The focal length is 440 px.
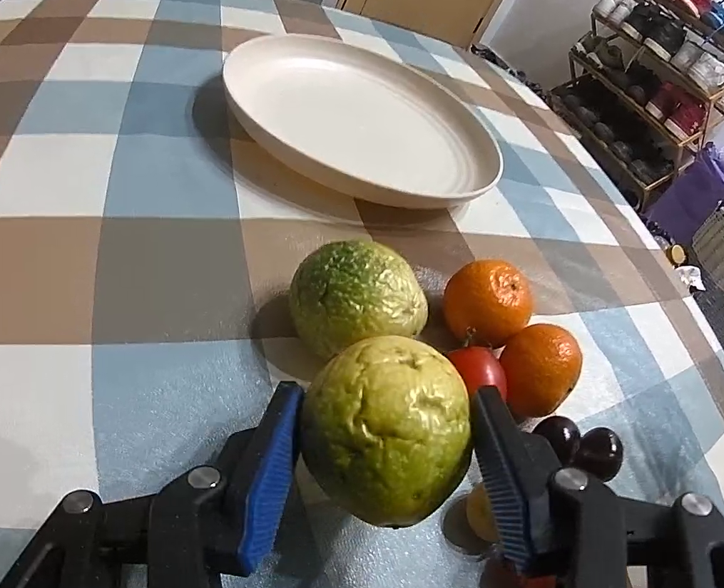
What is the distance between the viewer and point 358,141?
296 mm

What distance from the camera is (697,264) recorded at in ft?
3.248

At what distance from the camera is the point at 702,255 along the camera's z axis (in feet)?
3.208

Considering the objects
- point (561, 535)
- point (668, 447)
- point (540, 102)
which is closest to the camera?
point (561, 535)

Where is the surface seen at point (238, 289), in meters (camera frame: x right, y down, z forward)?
(-0.054, -0.002, 0.188)

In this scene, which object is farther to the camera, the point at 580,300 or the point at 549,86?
the point at 549,86

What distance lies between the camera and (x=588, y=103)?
1.734 meters

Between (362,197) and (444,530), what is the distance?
176mm

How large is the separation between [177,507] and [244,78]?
0.944 feet

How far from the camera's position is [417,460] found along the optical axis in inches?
3.85

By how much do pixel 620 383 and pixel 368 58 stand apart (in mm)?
339

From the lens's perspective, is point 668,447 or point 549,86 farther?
point 549,86

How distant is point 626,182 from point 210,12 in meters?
1.761

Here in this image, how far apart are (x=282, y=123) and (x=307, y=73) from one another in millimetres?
87

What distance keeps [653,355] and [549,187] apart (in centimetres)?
19.1

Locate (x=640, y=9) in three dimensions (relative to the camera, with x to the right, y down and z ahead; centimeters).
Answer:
(115.4, -119.6, 127.3)

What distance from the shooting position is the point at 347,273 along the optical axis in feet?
0.507

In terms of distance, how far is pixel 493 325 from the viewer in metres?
0.198

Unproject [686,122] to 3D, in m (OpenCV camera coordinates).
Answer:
(1.258, -0.665, 1.266)

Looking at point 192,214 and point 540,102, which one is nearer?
point 192,214

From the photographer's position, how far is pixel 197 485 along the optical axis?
0.238 feet

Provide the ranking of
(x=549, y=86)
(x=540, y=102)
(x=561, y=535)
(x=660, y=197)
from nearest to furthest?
1. (x=561, y=535)
2. (x=540, y=102)
3. (x=660, y=197)
4. (x=549, y=86)

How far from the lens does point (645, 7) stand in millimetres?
1259
